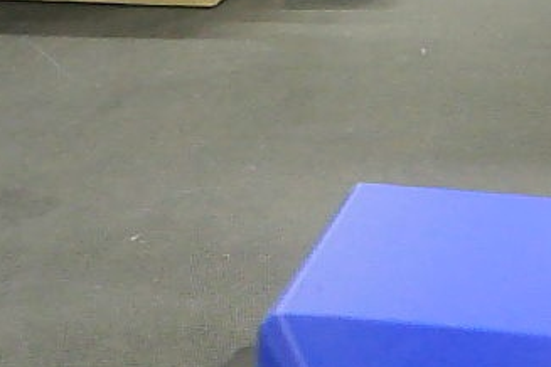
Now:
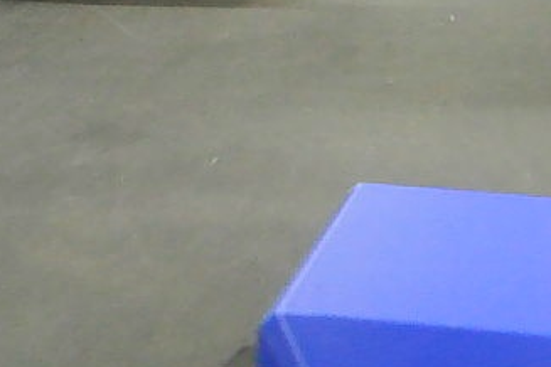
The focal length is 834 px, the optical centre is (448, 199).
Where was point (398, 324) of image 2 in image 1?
moved
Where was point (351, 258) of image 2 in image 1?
moved
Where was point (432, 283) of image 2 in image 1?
moved
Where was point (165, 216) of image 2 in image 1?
[69, 315]
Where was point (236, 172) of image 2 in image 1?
[161, 253]
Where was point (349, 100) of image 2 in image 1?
[301, 155]
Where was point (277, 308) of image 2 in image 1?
on the gripper
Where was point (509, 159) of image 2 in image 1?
hidden
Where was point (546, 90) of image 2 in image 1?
[526, 142]
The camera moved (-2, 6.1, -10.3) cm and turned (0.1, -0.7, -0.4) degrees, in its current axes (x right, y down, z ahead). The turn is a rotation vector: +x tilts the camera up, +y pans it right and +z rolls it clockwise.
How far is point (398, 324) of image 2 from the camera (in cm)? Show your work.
Same point in image 1: it moved, so can't triangulate
Depth by eye ≈ 10.3 cm
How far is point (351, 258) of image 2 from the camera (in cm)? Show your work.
Same point in image 1: it moved, so can't triangulate
Depth by eye ≈ 12.5 cm
